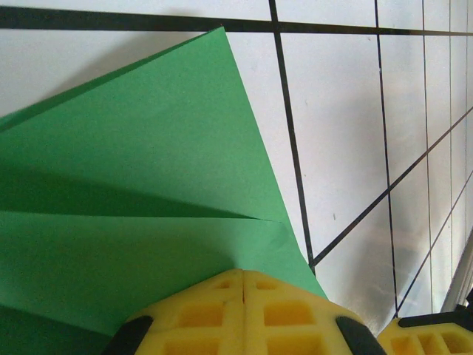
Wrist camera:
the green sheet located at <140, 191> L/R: Left.
